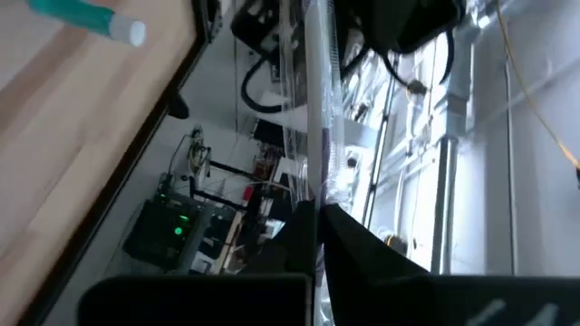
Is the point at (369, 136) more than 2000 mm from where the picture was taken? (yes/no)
Yes.
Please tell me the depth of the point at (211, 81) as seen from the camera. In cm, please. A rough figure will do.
350 cm.
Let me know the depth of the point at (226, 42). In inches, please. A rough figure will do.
139 in.
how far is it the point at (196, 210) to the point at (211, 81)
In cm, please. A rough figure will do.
154 cm.
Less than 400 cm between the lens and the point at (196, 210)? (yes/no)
Yes.
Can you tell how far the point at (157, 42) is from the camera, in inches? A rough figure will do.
18 in.
